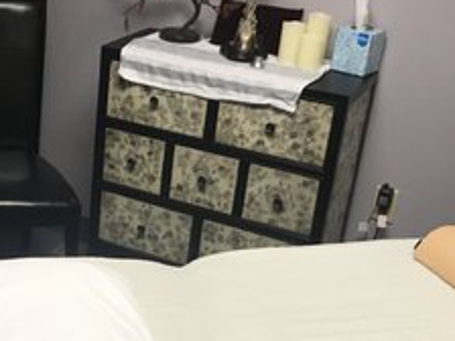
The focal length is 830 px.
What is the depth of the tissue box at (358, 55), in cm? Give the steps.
Edges: (331, 50), (384, 50)
True size ≈ 15.6 cm
Apparent size = 384 - 331 = 53 px
Distance from the camera = focal length · true size / apparent size = 830 · 15.6 / 53 = 244.3 cm
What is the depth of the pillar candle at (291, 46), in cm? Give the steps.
Edges: (294, 20), (287, 66)
True size ≈ 13.8 cm
Apparent size = √((294 - 287)² + (66 - 20)²) = 47 px
Distance from the camera = focal length · true size / apparent size = 830 · 13.8 / 47 = 243.7 cm
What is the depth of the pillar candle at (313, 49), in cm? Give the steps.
Edges: (316, 32), (308, 71)
True size ≈ 11.8 cm
Apparent size = √((316 - 308)² + (71 - 32)²) = 40 px
Distance from the camera = focal length · true size / apparent size = 830 · 11.8 / 40 = 244.8 cm
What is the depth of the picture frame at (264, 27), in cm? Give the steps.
Edges: (217, 8), (302, 18)
True size ≈ 26.3 cm
Apparent size = √((302 - 217)² + (18 - 8)²) = 86 px
Distance from the camera = focal length · true size / apparent size = 830 · 26.3 / 86 = 253.8 cm
